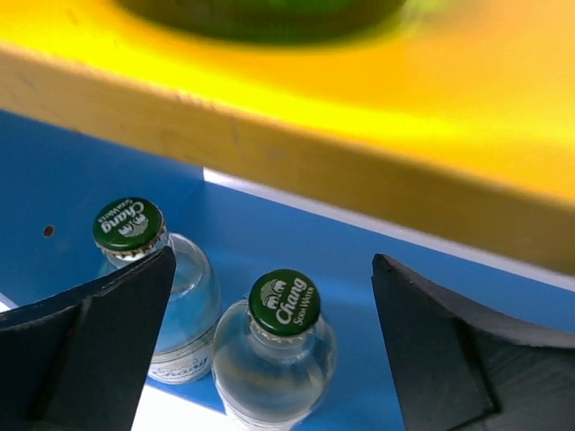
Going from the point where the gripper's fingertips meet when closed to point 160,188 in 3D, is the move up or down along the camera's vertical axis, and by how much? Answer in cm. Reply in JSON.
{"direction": "up", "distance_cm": 4.3}

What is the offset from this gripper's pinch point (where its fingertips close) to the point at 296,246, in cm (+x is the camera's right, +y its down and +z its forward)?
(1.6, 1.0, 19.1)

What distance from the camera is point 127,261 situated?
0.141 m

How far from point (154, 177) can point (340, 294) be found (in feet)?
0.616

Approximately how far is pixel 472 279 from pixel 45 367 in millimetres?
349

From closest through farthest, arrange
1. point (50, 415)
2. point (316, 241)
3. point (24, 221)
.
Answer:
point (50, 415) < point (24, 221) < point (316, 241)

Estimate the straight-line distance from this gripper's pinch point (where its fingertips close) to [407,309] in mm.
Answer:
62

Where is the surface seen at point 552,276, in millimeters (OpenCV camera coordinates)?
(270, 59, 352)

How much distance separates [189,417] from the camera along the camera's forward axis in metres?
0.253

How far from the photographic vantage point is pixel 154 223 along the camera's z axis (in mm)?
143

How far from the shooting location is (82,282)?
0.697 ft

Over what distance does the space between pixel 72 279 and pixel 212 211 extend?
167 millimetres

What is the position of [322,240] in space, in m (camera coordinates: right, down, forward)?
(0.035, 0.022, 0.348)

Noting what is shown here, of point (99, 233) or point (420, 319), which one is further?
point (99, 233)

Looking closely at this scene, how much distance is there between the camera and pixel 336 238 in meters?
0.351

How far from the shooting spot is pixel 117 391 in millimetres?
103

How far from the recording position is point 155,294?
13.1 cm

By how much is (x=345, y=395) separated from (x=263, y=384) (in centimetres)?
12.9

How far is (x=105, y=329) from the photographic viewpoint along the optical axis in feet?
0.314

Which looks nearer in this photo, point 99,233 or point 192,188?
point 99,233

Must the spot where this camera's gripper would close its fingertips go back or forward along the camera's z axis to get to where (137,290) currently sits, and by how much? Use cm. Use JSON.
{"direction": "back", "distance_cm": 3.3}

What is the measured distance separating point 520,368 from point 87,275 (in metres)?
0.228

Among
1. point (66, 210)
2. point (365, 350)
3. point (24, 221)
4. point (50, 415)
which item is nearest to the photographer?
point (50, 415)

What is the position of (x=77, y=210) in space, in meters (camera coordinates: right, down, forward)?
(-0.119, -0.004, 0.198)

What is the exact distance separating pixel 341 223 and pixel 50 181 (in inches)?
10.23

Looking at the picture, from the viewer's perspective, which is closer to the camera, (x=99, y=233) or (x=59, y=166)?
(x=99, y=233)

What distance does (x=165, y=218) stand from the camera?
1.071 feet
